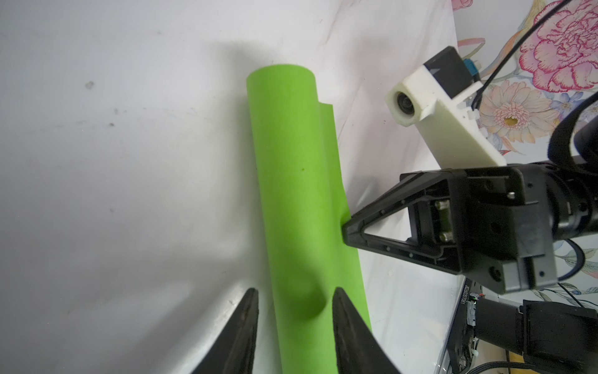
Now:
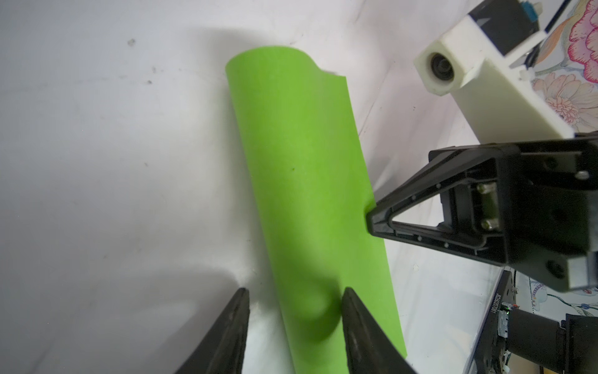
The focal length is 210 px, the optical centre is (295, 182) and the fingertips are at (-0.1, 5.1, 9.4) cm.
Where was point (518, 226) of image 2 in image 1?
[468, 238]
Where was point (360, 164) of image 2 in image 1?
[338, 179]
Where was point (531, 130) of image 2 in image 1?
[476, 158]
